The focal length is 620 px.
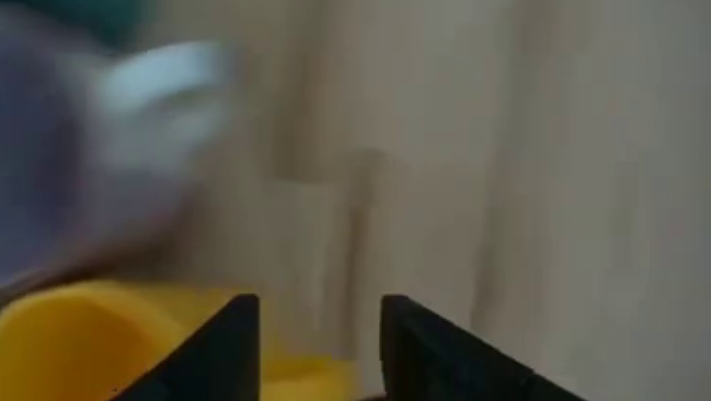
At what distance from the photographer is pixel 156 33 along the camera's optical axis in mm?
416

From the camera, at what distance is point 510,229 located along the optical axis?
0.386m

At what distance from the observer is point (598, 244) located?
37.9cm

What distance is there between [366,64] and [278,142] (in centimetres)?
7.5

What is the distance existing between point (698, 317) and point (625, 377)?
51mm

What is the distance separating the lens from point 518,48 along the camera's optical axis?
0.390 metres

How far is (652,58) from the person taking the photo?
38.0 cm

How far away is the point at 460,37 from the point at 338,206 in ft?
0.420

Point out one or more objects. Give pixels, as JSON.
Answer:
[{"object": "orange mug", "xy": [71, 373]}]

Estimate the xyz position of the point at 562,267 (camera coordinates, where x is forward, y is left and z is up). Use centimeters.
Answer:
(38.1, -11.9, -4.0)

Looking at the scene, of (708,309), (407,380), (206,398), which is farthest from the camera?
(708,309)

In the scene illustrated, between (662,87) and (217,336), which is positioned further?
(662,87)

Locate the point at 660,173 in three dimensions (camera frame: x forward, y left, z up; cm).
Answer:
(37.6, -17.1, 1.5)

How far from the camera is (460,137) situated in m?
0.392

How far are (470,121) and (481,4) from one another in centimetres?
7.1

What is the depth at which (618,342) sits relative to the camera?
1.230 ft

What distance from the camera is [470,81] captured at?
39.3cm

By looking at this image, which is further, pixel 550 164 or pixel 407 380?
pixel 550 164
